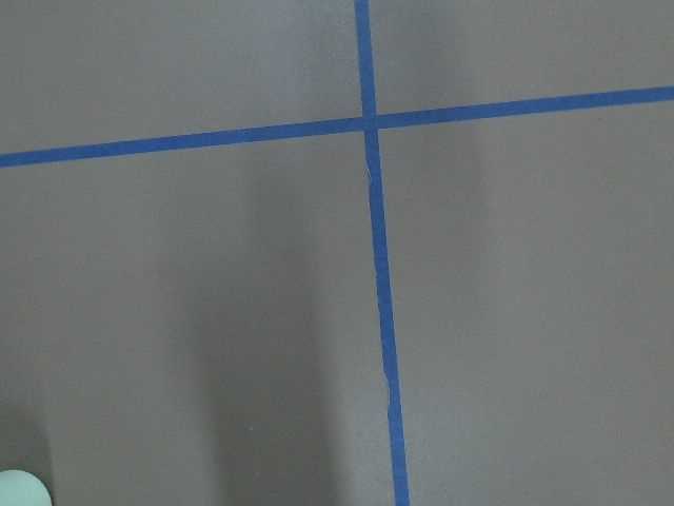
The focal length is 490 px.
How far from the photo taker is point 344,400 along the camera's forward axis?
1.146ft

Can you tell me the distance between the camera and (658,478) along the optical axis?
0.334 meters

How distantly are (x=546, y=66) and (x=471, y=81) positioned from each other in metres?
0.053

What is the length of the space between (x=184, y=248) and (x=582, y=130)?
0.977 feet

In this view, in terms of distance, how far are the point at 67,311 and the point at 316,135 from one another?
0.227m

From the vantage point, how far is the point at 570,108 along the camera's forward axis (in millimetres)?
343

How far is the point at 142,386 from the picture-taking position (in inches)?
14.14

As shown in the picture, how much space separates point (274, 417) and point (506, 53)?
0.310m

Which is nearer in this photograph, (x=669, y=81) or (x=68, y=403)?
(x=669, y=81)

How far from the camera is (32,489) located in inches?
13.50

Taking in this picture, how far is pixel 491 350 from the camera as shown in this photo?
34.3 centimetres

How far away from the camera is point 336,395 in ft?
1.148

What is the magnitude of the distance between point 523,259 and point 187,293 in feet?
0.798

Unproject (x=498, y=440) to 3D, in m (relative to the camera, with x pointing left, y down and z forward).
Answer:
(-0.114, 0.133, 0.342)

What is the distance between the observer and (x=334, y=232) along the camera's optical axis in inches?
13.85

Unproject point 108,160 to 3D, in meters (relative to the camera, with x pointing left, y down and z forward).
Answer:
(0.171, -0.068, 0.364)

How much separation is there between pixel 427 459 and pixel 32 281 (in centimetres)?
32.0

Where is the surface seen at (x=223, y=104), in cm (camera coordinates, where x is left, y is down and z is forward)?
(8.4, -10.8, 35.9)

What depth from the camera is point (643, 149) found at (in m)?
0.339

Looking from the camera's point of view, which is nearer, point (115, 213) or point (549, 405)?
point (549, 405)
